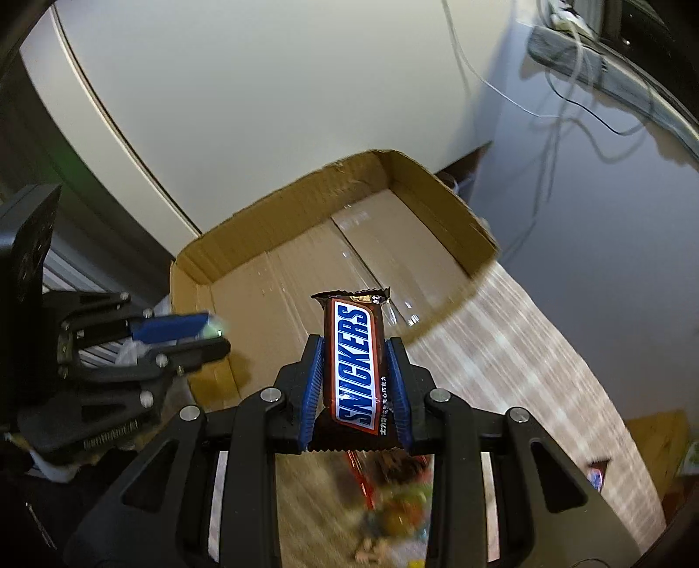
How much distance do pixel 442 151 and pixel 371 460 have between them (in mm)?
498

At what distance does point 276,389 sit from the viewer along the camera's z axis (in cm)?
7.9

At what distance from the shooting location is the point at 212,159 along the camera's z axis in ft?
0.75

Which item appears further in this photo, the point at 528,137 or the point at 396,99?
the point at 528,137

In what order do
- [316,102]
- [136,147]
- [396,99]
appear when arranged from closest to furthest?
[136,147], [316,102], [396,99]

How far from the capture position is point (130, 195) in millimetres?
182

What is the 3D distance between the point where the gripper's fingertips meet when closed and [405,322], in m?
0.11

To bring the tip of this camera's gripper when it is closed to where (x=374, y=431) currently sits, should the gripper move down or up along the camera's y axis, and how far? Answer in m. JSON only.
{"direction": "down", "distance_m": 0.024}

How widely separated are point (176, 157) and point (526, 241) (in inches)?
30.24

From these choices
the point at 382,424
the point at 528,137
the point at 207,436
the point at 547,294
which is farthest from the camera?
the point at 547,294

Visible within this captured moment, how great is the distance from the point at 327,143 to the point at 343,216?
0.334ft

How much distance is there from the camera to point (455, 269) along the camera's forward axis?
24.2 cm

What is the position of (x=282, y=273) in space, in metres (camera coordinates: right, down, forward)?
(-0.069, -0.003, 0.266)

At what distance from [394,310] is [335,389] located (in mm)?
143

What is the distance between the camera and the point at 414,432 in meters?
0.07

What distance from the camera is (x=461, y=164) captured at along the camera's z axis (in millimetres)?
616

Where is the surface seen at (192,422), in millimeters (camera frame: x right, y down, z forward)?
(-47, 43, 60)

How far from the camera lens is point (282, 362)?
22.2 cm

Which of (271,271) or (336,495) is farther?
(271,271)

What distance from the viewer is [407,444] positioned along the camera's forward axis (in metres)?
0.07

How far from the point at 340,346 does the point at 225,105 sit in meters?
0.24

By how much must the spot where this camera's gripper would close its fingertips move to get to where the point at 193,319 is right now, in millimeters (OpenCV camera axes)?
(-104, -8, 23)

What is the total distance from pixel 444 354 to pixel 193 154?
0.30 metres

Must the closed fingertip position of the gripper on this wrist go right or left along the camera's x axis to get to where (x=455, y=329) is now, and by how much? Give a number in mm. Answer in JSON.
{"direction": "right", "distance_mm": 89}

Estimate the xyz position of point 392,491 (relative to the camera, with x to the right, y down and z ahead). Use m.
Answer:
(0.033, 0.170, 0.161)

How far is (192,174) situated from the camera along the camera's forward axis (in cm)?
22.4

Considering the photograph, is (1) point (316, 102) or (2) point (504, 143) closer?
(1) point (316, 102)
